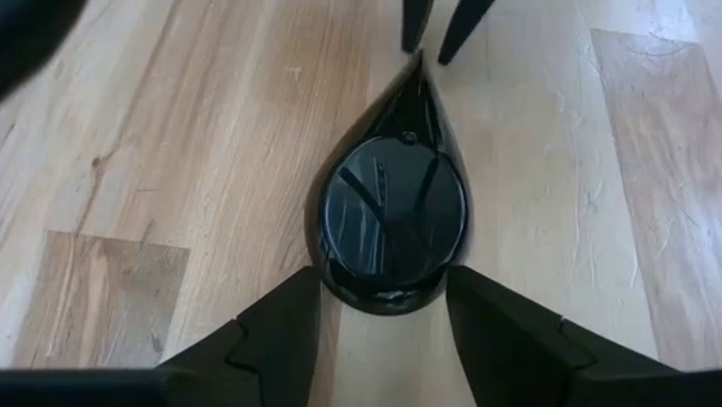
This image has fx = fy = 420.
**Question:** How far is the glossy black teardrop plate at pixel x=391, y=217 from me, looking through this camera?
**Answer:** 11 cm or so.

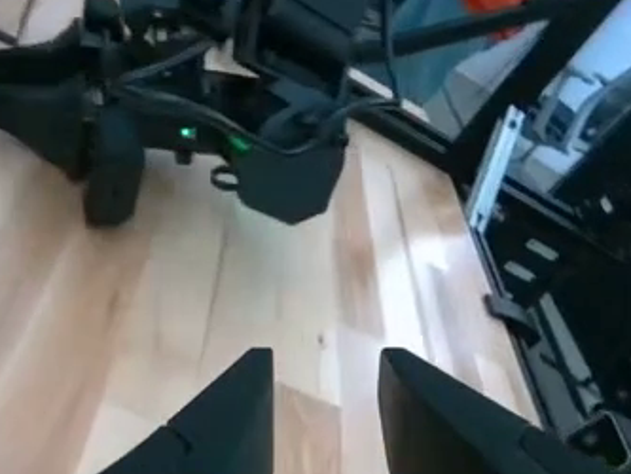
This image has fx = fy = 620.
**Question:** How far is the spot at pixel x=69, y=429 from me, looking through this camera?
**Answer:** 25 cm or so.

